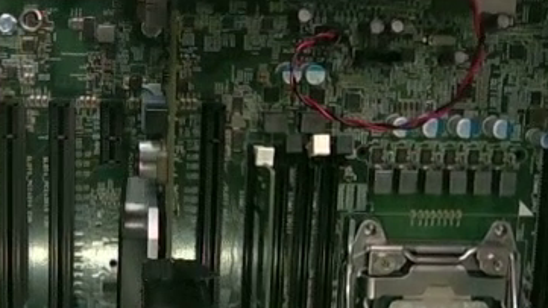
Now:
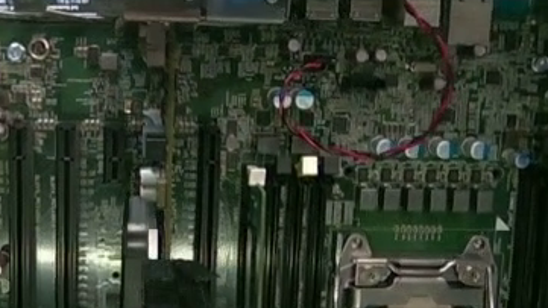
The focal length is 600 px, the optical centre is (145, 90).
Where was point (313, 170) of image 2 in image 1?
[325, 150]
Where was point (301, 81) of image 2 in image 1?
[311, 54]
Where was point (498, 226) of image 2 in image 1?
[521, 211]
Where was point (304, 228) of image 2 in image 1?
[314, 213]
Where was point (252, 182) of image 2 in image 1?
[260, 162]
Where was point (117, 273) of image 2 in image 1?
[114, 261]
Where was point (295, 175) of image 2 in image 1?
[305, 155]
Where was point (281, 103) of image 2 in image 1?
[291, 77]
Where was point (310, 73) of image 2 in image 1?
[321, 46]
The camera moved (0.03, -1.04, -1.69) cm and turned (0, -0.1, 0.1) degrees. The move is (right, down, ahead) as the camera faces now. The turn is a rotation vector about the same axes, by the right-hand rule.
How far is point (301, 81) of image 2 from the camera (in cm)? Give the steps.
In image 1: (311, 54)
Lens distortion: small
Without the rotation = (311, 54) rotated by (0, 0.1, -0.1) degrees = (312, 54)
Parallax in y = 54 - 81 = -27 px
Pixels from centre = 54 - 90 = -36 px
Depth = (focal length · move down - pixels from centre · move ahead) / parallax = (600 · (-1.04) - (-36) · (-1.69)) / (-27) = (-624 - 60.84) / (-27) = -684.84 / (-27) = 25.4 cm
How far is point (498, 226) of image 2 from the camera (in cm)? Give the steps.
In image 1: (521, 211)
Lens distortion: small
Without the rotation = (521, 211) rotated by (0, 0.1, -0.1) degrees = (523, 210)
Parallax in x = 523 - 498 = 25 px
Pixels from centre = 523 - 145 = 378 px
Depth = (focal length · move right - pixels from centre · move ahead) / parallax = (600 · 0.03 - 378 · (-1.69)) / 25 = (18 - (-638.82)) / 25 = 656.82 / 25 = 26.3 cm
